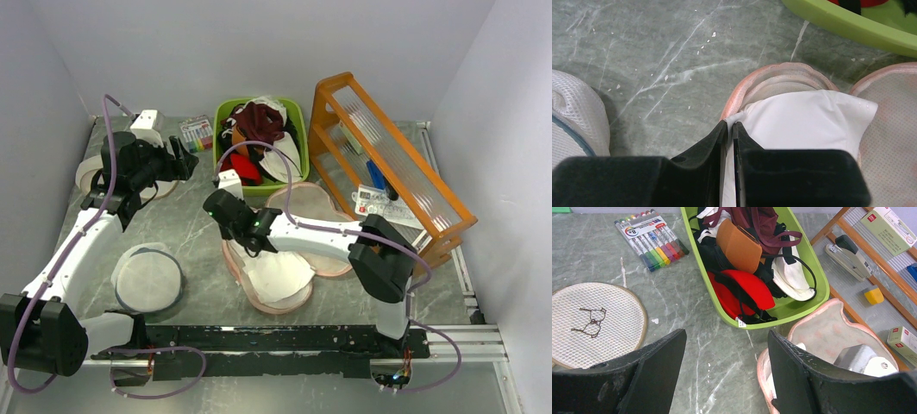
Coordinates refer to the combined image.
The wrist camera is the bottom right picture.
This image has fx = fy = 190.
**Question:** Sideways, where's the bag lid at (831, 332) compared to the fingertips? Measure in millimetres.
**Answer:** 258 mm right or so.

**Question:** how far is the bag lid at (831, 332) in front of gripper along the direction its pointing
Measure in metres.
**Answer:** Looks like 0.183 m.

